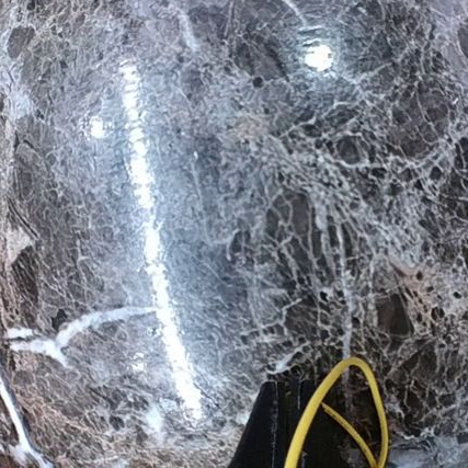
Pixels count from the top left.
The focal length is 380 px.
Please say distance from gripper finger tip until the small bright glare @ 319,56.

9.7cm

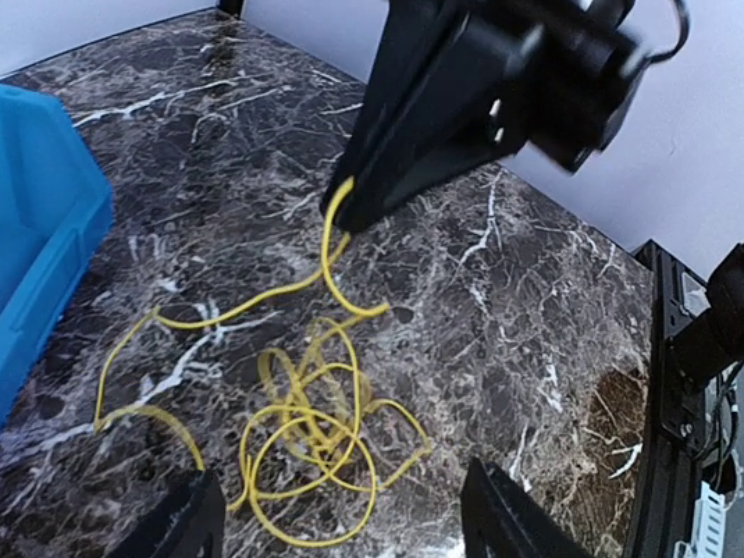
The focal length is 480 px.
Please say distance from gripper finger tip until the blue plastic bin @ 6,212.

31.3cm

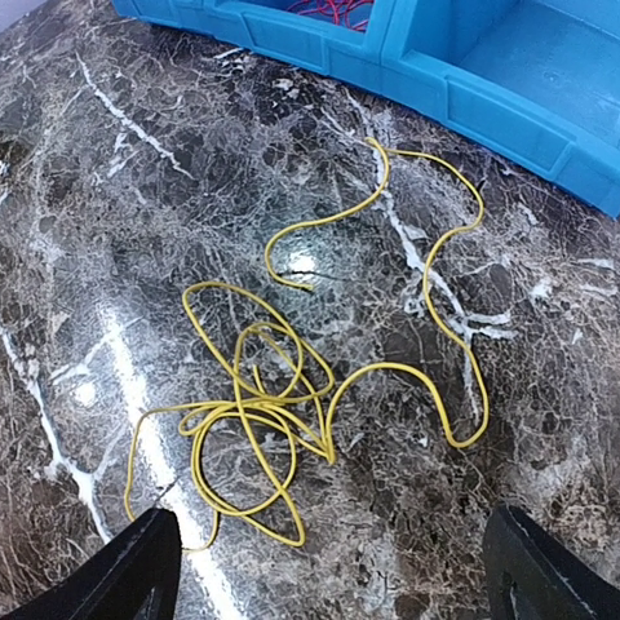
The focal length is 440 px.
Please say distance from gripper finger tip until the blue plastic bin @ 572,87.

32.4cm

